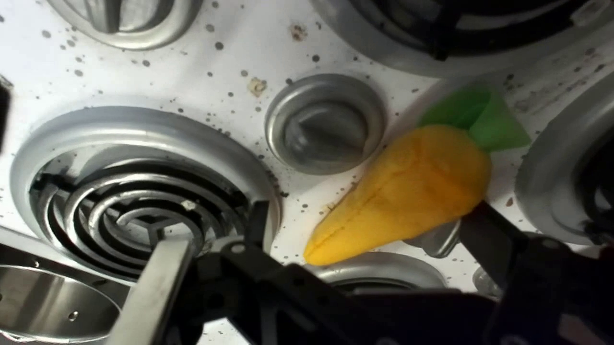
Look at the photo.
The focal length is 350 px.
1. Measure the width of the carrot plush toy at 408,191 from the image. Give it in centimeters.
Around 3.8 centimeters across.
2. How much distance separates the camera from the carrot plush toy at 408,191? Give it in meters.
0.140 meters from the camera.
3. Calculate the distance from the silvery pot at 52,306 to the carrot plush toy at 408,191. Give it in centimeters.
Roughly 34.3 centimeters.
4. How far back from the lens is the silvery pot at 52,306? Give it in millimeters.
Close to 318 millimeters.
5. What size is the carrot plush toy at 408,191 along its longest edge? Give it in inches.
Probably 4.3 inches.
